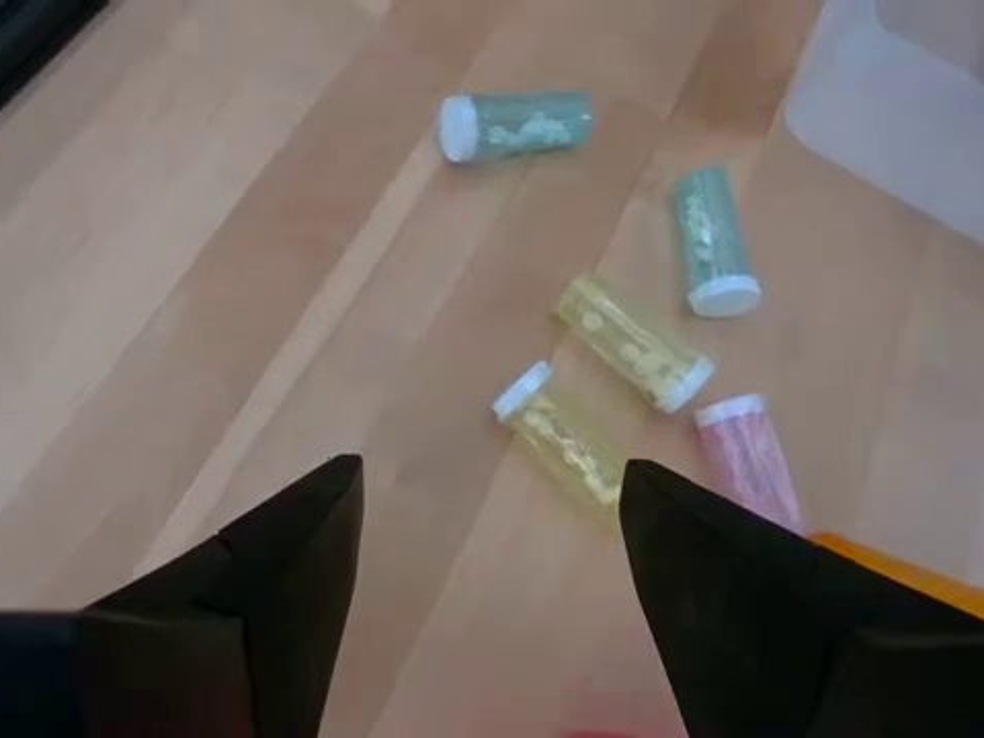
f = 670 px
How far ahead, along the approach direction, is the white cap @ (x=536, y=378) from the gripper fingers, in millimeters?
126
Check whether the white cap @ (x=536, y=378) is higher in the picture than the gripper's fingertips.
yes
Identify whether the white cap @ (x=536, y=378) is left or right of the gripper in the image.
right
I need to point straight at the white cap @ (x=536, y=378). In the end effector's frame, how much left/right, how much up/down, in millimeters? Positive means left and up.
(-25, -26)
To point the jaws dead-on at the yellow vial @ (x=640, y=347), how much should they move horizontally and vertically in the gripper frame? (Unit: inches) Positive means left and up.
(-2.7, -0.8)
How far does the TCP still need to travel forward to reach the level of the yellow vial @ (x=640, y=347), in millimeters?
147
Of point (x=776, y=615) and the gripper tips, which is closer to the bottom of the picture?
point (x=776, y=615)
